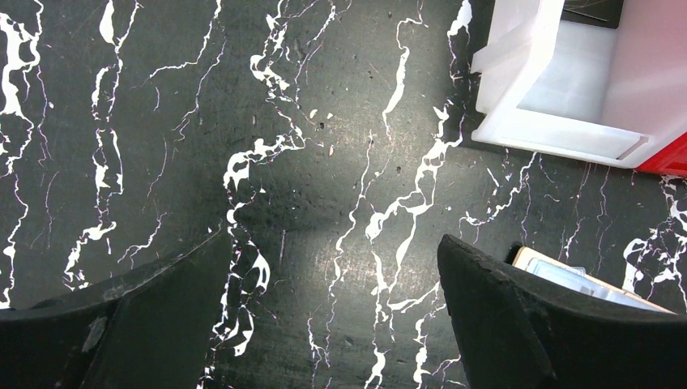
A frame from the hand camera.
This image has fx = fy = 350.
| the white bin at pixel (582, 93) z distance from camera | 0.263 m. |
| L/R of the white bin w.r.t. gripper | Right. |
